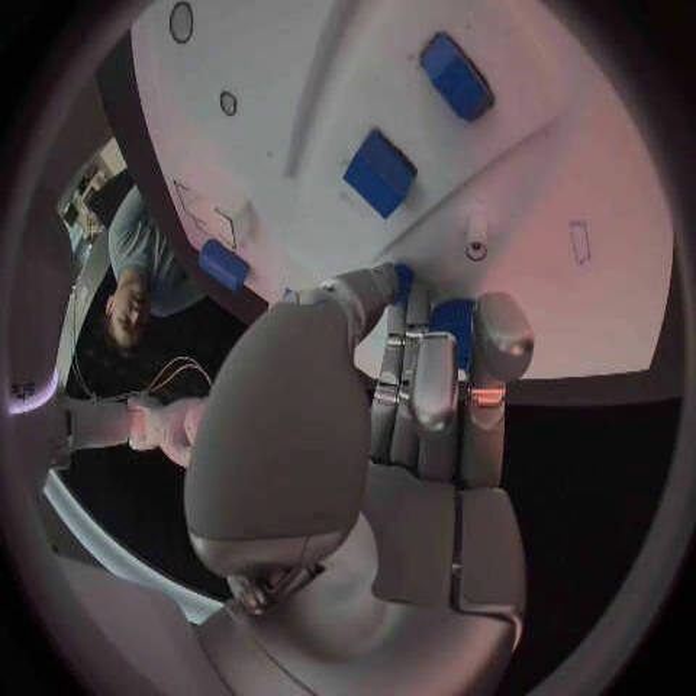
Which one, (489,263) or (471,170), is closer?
(471,170)

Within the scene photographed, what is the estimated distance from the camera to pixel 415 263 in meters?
0.113

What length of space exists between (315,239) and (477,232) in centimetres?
10.7

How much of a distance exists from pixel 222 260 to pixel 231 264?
0.040 feet

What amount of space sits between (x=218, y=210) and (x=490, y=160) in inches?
6.80

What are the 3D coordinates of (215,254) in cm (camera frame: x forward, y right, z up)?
(19.8, -16.6, 9.3)

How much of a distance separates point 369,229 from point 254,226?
114 mm

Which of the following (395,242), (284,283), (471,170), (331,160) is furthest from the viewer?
(284,283)

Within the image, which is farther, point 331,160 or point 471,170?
point 331,160

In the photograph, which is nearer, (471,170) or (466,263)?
(471,170)

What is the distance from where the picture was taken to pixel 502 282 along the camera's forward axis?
0.090 meters

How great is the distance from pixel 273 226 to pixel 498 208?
0.502ft

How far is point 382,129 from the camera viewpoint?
0.185 ft

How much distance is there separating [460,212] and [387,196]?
0.130ft

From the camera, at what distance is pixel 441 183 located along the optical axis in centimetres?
6.4

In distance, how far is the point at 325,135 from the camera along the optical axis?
6.9 cm

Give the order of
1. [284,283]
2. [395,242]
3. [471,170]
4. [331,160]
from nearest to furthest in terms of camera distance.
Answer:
[471,170] < [331,160] < [395,242] < [284,283]

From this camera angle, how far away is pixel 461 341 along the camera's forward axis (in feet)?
0.373

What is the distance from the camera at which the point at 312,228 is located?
0.126m

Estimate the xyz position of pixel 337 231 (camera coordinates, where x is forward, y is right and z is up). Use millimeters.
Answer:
(118, -9, 61)

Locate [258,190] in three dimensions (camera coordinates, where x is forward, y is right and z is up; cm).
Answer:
(11.4, -6.5, 9.0)

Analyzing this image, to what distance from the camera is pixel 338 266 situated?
14.7 centimetres

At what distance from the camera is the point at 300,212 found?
0.385 feet
